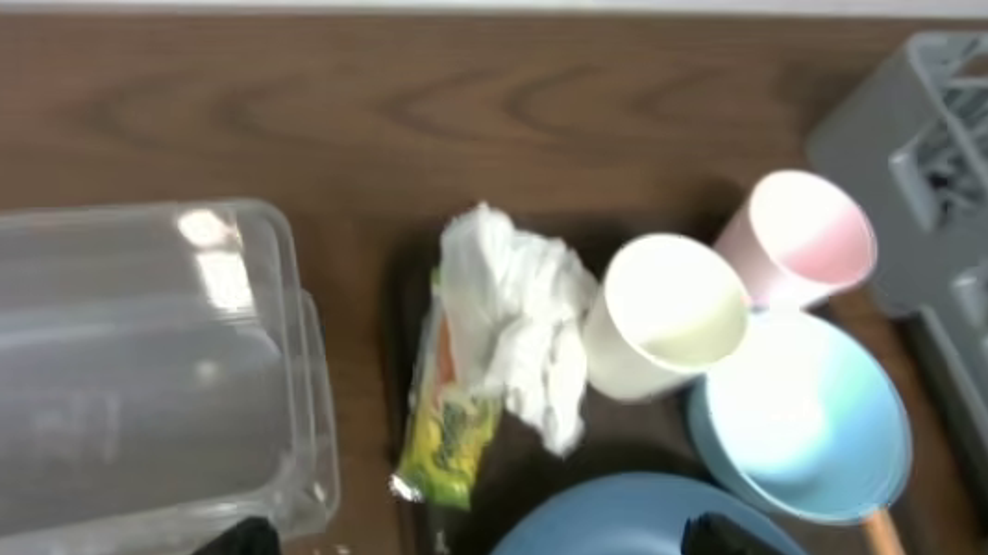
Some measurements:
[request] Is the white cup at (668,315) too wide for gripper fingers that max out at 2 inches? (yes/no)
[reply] yes
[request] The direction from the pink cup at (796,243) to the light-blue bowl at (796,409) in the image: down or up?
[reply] down
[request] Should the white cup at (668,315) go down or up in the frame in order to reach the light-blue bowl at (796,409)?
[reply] down
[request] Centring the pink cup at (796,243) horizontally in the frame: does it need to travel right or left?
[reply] left
